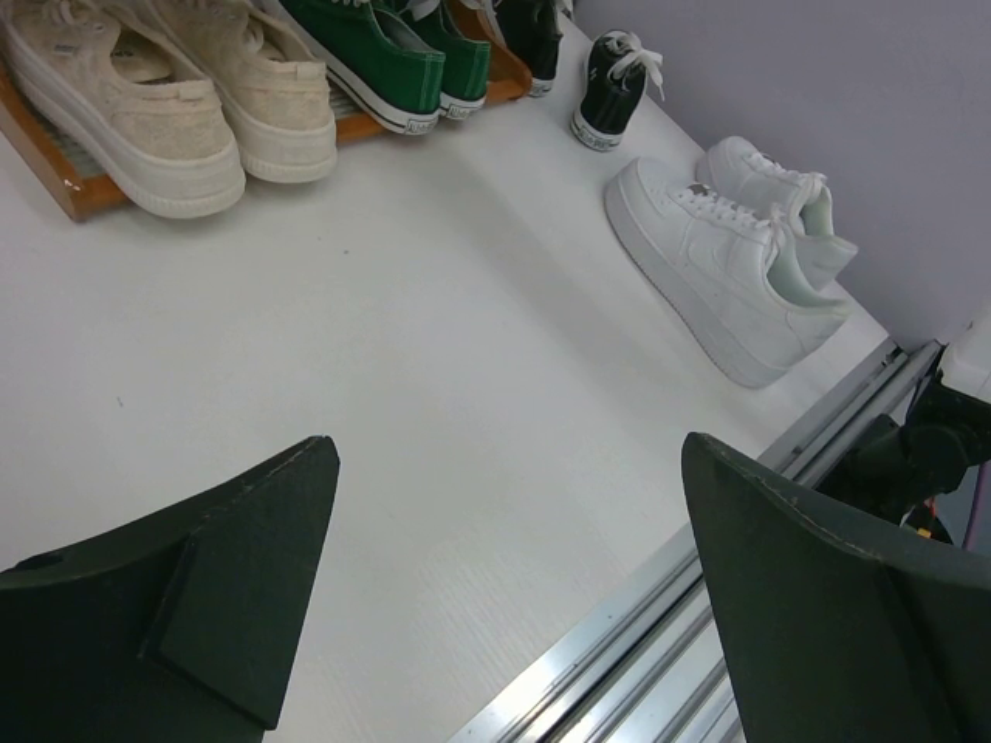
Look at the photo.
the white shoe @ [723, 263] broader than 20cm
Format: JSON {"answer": false}
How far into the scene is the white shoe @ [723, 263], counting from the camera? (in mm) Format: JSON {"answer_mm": 553}
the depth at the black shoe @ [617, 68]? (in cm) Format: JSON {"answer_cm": 70.1}
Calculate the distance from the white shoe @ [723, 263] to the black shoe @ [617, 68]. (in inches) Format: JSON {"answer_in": 11.9}
